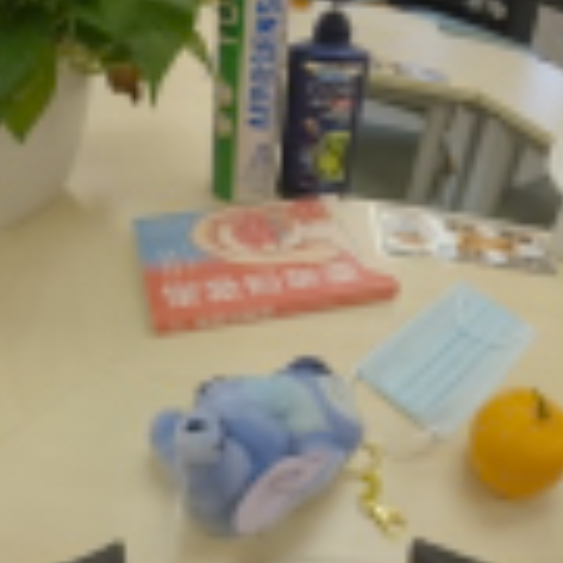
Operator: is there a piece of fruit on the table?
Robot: yes, there is
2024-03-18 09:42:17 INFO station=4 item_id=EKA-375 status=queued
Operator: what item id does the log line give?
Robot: EKA-375
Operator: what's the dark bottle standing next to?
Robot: it's standing next to a tall green and white box.
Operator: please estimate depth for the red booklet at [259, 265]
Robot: About 0.47 m from the camera.
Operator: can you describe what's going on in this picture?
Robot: a pale tabletop holds a mix of everyday things, including a blue plush toy, a red and blue book, a light blue face mask and an orange fruit. behind them are a dark bottle, a green and white box and a leafy plant in a white pot. the tips of a gripper show at the bottom edge.
